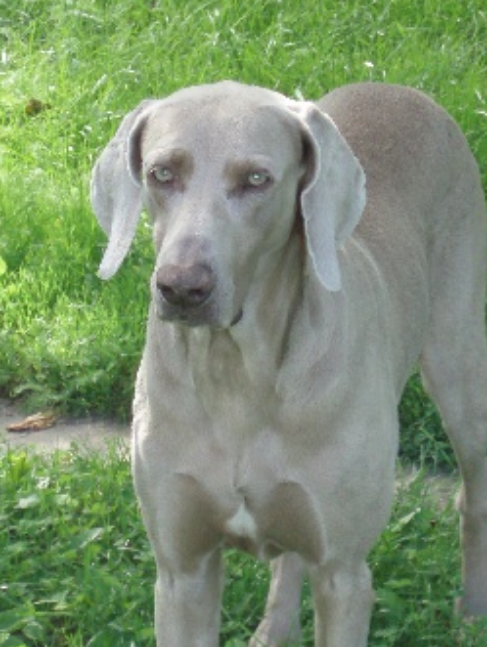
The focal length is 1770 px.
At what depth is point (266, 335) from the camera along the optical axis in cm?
304

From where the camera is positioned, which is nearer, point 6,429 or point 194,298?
point 194,298

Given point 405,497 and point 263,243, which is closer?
point 263,243

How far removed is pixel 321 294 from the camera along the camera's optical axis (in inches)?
121

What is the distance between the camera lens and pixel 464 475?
13.2 ft

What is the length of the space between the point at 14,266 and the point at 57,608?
5.51 ft

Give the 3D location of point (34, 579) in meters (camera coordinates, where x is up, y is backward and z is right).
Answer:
(-0.59, -4.09, -0.49)

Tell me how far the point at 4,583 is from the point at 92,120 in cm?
229

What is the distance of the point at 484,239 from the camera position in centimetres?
414

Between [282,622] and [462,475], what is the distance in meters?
0.57

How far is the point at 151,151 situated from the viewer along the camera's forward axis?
288 centimetres

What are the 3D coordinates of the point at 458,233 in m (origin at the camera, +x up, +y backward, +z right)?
(0.20, -4.04, 0.49)

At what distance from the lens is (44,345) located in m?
4.98

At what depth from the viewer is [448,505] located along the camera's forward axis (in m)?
4.30

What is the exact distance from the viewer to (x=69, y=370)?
4.93 meters

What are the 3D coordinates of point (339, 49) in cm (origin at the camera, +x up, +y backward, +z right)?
(95, -620, 33)

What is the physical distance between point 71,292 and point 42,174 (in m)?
0.63

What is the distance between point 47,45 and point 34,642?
319 centimetres

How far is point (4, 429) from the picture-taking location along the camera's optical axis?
4.86 meters

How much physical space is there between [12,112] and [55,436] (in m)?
1.72

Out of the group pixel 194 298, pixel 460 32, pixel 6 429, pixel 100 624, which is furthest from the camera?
pixel 460 32

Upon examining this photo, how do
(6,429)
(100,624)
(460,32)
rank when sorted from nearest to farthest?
(100,624)
(6,429)
(460,32)

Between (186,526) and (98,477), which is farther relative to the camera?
(98,477)
